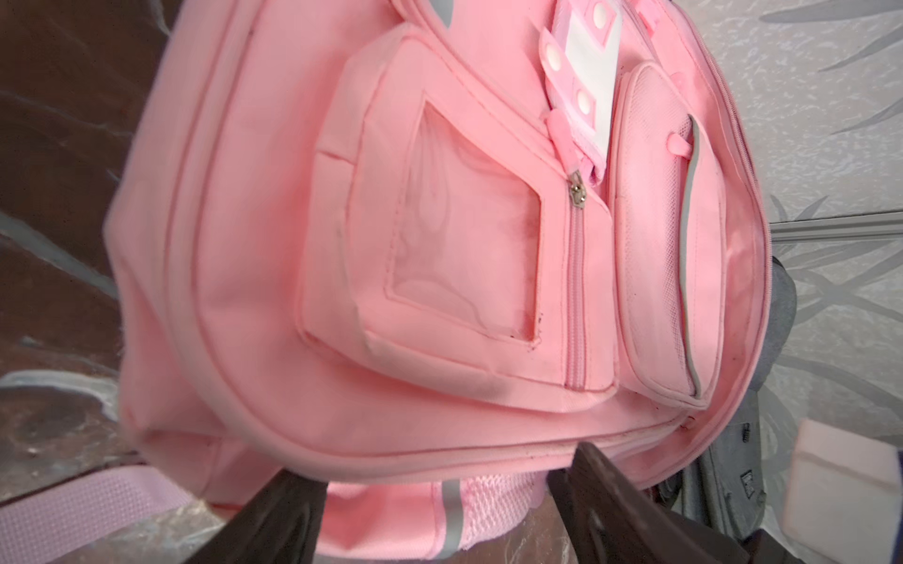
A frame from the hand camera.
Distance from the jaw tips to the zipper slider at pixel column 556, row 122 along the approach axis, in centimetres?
~10.4 cm
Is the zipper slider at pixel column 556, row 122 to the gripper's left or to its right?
Right
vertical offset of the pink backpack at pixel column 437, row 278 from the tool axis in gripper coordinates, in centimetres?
3.9 cm up
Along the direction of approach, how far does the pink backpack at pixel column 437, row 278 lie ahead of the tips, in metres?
~0.035 m
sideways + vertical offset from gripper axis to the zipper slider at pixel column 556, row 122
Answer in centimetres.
5.1 cm right / 8.3 cm up
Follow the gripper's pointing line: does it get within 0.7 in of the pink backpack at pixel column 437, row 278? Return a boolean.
False
